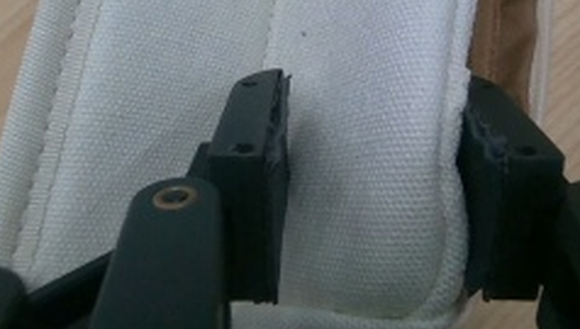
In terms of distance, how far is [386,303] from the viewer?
91mm

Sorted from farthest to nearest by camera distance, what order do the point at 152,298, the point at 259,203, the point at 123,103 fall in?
1. the point at 123,103
2. the point at 259,203
3. the point at 152,298

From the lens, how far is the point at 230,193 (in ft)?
0.259

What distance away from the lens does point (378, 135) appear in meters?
0.094

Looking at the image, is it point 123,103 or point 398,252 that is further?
point 123,103

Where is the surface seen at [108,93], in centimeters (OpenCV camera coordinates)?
(-4.0, -1.6, 12.1)

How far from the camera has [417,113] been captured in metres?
0.090

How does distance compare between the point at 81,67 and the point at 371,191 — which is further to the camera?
the point at 81,67

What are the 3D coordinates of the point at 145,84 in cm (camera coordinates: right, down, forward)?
(-3.3, -1.9, 12.3)

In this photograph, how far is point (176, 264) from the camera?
6.3 cm

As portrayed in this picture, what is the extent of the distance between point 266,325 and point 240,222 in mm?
30

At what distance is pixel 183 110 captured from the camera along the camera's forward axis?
125mm

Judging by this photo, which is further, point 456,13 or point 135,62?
point 135,62

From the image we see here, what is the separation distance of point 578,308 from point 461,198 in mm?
25

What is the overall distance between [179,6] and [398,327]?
0.088m

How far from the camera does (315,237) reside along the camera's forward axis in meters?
0.101

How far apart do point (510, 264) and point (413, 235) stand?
16 millimetres

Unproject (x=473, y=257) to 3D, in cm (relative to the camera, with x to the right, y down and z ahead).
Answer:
(3.0, 1.5, 8.4)

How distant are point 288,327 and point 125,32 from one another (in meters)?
0.075

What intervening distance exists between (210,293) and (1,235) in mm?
78

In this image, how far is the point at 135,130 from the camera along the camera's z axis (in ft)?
0.399

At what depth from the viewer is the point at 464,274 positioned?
0.289 ft

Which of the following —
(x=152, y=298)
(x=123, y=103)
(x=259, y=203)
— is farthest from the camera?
(x=123, y=103)
